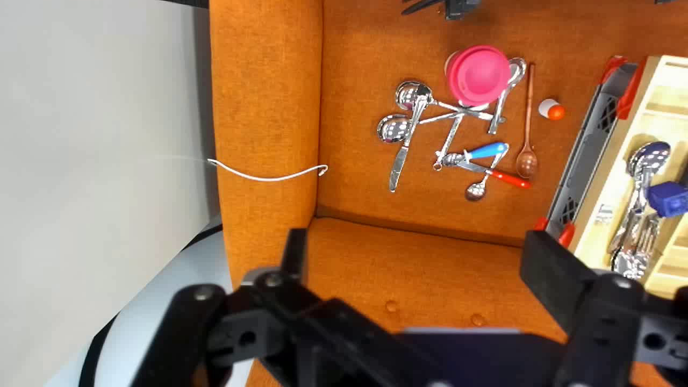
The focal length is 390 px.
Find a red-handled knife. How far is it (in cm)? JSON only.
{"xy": [514, 180], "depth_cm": 88.0}
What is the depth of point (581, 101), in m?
0.810
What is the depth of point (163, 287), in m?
1.131
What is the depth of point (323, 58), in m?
0.844
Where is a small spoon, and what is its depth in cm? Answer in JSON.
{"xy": [527, 160], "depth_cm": 85.9}
